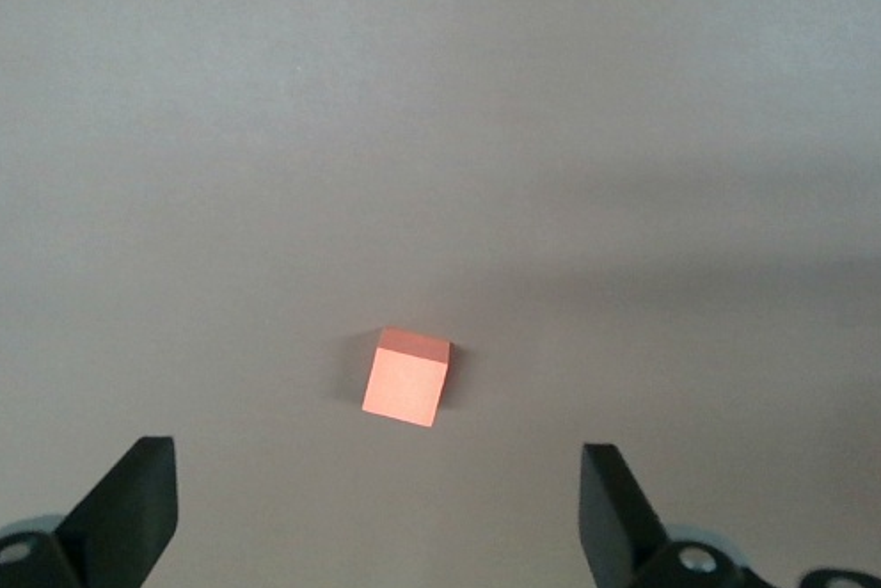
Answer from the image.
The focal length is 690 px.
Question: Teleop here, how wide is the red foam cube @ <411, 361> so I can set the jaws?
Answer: around 6.1cm

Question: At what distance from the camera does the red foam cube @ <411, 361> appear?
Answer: around 58.6cm

